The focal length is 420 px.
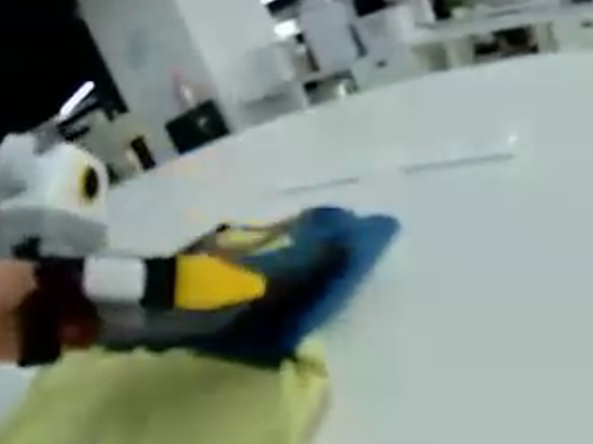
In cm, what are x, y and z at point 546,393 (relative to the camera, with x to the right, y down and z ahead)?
(10.5, 7.0, 14.1)

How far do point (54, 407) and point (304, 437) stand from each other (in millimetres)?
256

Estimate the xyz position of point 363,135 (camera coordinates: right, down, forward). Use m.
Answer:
(0.103, -0.136, 0.636)

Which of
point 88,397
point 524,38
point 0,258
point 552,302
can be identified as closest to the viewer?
point 552,302

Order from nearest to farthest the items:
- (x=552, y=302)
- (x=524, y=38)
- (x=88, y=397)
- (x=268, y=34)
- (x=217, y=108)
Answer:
1. (x=552, y=302)
2. (x=88, y=397)
3. (x=217, y=108)
4. (x=268, y=34)
5. (x=524, y=38)

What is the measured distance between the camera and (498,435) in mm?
135

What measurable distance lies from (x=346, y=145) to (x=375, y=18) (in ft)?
6.447

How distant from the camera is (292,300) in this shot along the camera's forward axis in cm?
26.8

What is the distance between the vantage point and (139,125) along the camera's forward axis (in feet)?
10.964

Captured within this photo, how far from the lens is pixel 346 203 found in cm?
42.1

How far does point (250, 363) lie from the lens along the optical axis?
0.243m

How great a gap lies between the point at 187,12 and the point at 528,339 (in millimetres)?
3104

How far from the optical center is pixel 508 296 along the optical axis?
204 mm

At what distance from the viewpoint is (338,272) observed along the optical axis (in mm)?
275

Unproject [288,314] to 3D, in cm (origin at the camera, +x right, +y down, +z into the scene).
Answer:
(-0.5, 5.8, 25.6)

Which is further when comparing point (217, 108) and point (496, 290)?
point (217, 108)

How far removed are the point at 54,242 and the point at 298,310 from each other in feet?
0.524

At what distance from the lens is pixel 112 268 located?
20.2 cm

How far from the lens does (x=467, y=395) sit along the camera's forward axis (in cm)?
16.1

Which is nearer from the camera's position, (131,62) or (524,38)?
(131,62)

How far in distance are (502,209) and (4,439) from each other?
48.3cm

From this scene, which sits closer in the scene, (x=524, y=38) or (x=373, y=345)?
(x=373, y=345)

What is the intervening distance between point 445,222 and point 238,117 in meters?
2.815
